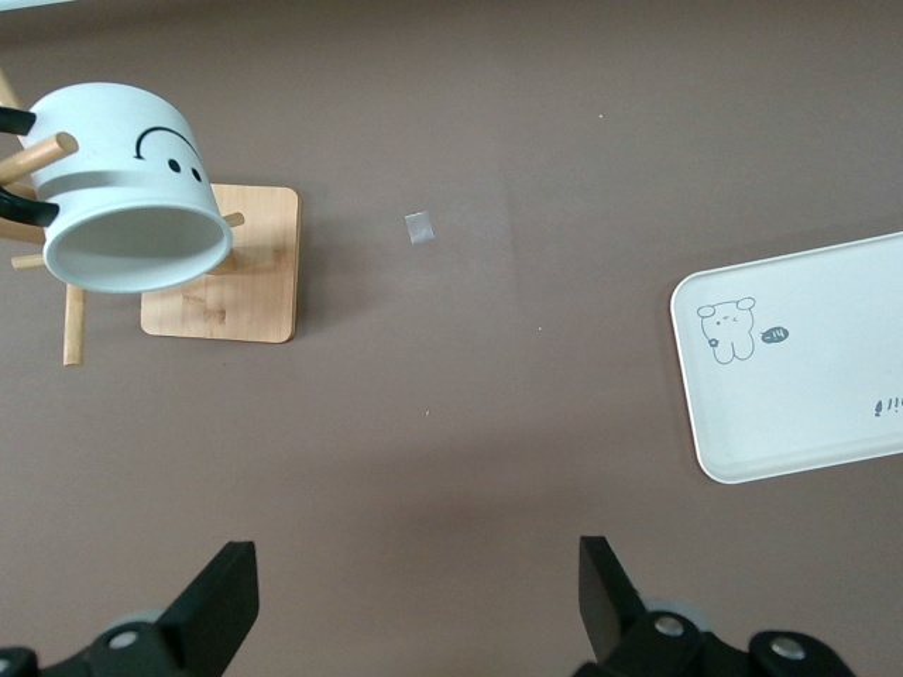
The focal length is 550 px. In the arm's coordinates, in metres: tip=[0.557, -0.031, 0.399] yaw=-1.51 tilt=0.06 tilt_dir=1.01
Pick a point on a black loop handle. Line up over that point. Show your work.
Black loop handle: pixel (23, 210)
Where the gripper would land: (464, 382)
Error right in the image: about -0.208 m
Error up in the image: about 0.127 m
Image right, in the arm's axes = (cos(yaw), sin(yaw)) = (cos(-1.51), sin(-1.51)) = (0.061, -0.998)
Image up, in the arm's axes = (-sin(yaw), cos(yaw)) = (0.998, 0.061)
Move = error right * image right + error up * image up = -0.208 * (0.061, -0.998) + 0.127 * (0.998, 0.061) = (0.114, 0.215) m
Target = tip + move = (0.557, -0.031) + (0.114, 0.215) = (0.671, 0.184) m
Length of the move = sqrt(0.114^2 + 0.215^2) = 0.243 m
Lined up to begin with (within 0.02 m)? 0.243 >= 0.02, so no
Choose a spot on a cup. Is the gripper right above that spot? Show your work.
Cup: pixel (143, 247)
Where the gripper would land: (464, 382)
Error right in the image: about -0.204 m
Error up in the image: about 0.120 m
Image right, in the arm's axes = (cos(yaw), sin(yaw)) = (cos(-1.51), sin(-1.51)) = (0.061, -0.998)
Image up, in the arm's axes = (-sin(yaw), cos(yaw)) = (0.998, 0.061)
Move = error right * image right + error up * image up = -0.204 * (0.061, -0.998) + 0.120 * (0.998, 0.061) = (0.107, 0.211) m
Target = tip + move = (0.557, -0.031) + (0.107, 0.211) = (0.664, 0.180) m
Length of the move = sqrt(0.107^2 + 0.211^2) = 0.237 m
Lined up (within 0.02 m)? 0.237 >= 0.02, so no
